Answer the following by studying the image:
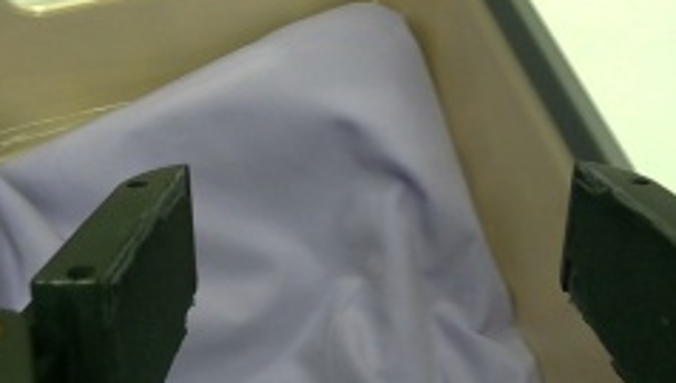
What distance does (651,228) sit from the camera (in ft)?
0.26

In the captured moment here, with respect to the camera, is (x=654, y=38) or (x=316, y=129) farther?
(x=654, y=38)

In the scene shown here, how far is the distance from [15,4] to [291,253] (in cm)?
11.7

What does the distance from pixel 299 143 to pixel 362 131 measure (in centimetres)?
2.0

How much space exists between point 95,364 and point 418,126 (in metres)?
0.13

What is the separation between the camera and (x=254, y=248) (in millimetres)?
192

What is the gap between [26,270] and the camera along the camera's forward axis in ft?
0.58

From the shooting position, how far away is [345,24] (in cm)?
20.7

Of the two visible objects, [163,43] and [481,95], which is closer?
[481,95]

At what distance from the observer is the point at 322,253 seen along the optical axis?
0.623ft

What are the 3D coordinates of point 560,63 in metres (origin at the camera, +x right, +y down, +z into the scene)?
(0.050, -0.029, 0.138)

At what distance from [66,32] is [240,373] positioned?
125 mm

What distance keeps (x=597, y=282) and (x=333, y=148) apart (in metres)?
0.11

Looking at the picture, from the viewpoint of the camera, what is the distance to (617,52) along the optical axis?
25.8 cm

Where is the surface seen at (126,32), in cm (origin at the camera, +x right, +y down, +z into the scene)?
(-7.3, -5.5, 20.9)

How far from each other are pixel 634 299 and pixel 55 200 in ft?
0.58

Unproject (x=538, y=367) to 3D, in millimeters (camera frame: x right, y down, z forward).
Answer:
(56, 49, 174)

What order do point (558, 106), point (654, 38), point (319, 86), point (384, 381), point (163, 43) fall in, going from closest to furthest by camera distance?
point (558, 106) < point (384, 381) < point (319, 86) < point (163, 43) < point (654, 38)

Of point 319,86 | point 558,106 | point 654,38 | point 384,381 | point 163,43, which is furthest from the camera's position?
point 654,38

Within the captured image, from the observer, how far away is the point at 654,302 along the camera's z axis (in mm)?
79

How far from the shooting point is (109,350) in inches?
2.69

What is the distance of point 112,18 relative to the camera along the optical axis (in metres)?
0.20

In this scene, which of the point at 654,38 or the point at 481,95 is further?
the point at 654,38
